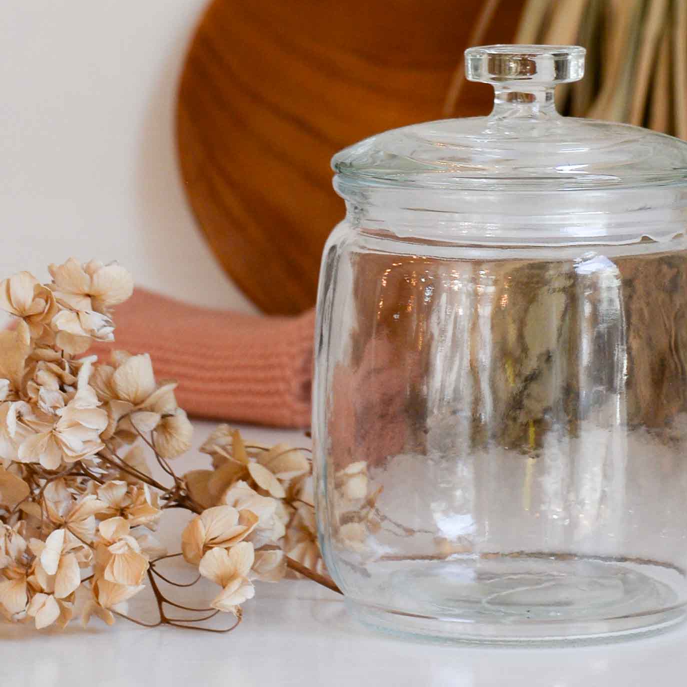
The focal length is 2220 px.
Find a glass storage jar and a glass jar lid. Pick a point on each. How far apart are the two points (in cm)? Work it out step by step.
Glass storage jar: at (523, 370), depth ≈ 70.7 cm
Glass jar lid: at (522, 139), depth ≈ 71.2 cm
Gap across the image ≈ 7.3 cm
Depth gap = 71.2 − 70.7 = 0.5 cm
Distance = √(gap across the image² + depth gap²) = √(7.3² + 0.5²) = 7.3 cm
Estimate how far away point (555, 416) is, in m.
0.71
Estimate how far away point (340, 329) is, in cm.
73.6
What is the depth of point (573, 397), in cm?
70.9
